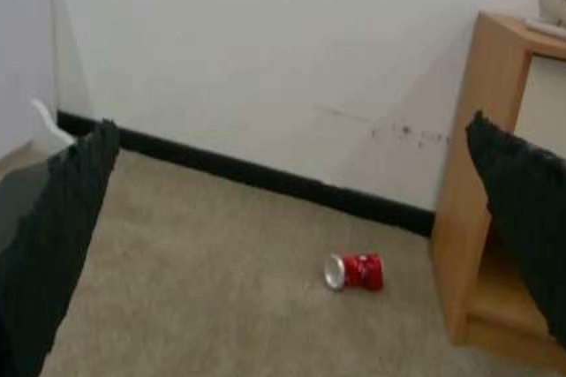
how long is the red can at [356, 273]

about 121 millimeters

